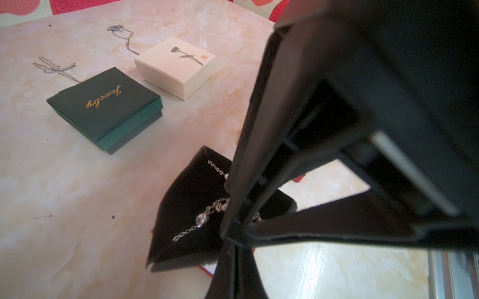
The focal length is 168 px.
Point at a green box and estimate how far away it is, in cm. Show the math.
Position in the image: (104, 108)
Edge pixels: (88, 78), (133, 138)
Apparent size = √((133 - 88)² + (138 - 78)²) = 75 px
Physical size ≈ 8.9 cm
Depth = focal length · physical size / apparent size = 168 · 8.9 / 75 = 19.9 cm
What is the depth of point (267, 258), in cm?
16.5
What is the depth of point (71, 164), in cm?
18.6
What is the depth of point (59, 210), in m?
0.161
